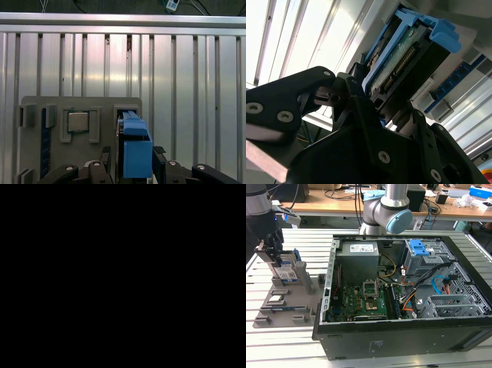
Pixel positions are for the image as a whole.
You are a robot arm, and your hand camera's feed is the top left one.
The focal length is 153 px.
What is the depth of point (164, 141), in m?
0.268
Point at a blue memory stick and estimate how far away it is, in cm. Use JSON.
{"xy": [45, 145], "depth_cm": 24.2}
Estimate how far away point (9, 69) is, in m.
0.269
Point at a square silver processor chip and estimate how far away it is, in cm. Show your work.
Position in the image: (79, 121)
Edges: (68, 121), (88, 121)
Size in pixels = 88 - 68 = 20 px
True size ≈ 3.1 cm
Distance = focal length * true size / size in pixels = 153 * 3.1 / 20 = 23.7 cm
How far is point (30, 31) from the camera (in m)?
0.271
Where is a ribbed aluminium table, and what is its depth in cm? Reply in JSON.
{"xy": [184, 96], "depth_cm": 27.2}
